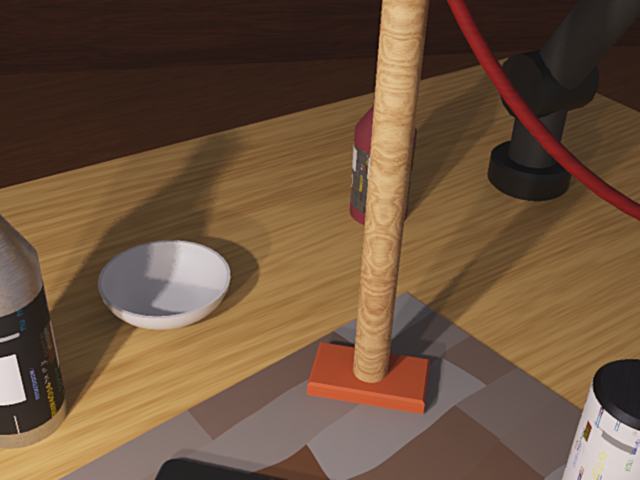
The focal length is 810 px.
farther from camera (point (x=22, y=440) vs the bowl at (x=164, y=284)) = the bowl at (x=164, y=284)
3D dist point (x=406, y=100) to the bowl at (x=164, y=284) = 13.9 inches
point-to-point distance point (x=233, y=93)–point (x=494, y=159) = 71.3 inches
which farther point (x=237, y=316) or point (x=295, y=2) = point (x=295, y=2)
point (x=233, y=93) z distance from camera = 104.3 inches
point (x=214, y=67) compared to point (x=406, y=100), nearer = point (x=406, y=100)
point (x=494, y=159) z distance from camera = 37.4 inches
